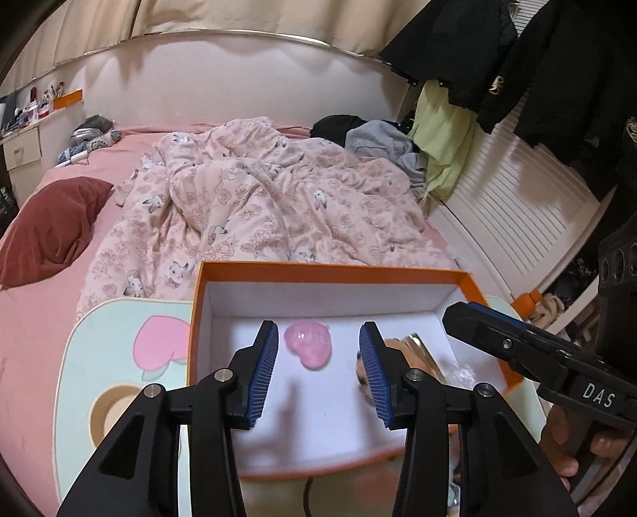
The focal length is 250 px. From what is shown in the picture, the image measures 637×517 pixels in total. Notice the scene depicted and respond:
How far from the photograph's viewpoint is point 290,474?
119 millimetres

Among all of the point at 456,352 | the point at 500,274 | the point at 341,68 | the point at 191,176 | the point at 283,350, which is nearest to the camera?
the point at 283,350

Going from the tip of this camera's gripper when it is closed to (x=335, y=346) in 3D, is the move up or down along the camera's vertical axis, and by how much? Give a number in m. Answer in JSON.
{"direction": "down", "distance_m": 0.032}

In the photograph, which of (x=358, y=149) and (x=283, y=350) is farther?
(x=358, y=149)

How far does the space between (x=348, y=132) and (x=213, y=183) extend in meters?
0.857

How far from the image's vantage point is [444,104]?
2.362 ft

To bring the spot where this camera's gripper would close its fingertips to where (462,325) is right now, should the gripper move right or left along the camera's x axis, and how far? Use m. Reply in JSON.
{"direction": "right", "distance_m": 0.077}

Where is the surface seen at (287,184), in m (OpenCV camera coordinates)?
(-0.087, -0.233, 0.669)

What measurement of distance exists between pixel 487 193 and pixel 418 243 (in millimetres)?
407

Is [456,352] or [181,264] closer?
[456,352]

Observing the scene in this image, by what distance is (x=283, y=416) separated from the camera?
5.92 inches

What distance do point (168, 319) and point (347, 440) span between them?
17.2cm

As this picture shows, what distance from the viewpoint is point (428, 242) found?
685mm

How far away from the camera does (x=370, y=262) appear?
0.619m

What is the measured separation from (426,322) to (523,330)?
0.537 ft

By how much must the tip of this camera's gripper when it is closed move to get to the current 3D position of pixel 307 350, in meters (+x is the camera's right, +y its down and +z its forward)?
(-0.008, 0.032, 0.057)

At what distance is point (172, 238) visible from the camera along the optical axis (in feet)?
1.742

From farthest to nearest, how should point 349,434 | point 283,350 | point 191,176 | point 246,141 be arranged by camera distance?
1. point 246,141
2. point 191,176
3. point 283,350
4. point 349,434

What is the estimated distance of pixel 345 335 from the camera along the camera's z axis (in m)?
0.209

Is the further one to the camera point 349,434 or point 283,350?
point 283,350

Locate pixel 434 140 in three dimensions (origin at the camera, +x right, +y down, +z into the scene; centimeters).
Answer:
(47.5, -51.7, 82.9)

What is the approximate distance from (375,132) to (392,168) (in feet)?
0.651

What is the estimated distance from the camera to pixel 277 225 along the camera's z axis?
449 millimetres

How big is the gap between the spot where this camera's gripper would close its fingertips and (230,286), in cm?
7.3

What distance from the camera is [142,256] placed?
1.467ft

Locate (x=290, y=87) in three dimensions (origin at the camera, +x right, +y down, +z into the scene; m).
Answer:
(-0.139, -0.910, 1.000)

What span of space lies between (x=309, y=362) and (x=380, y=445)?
0.292 feet
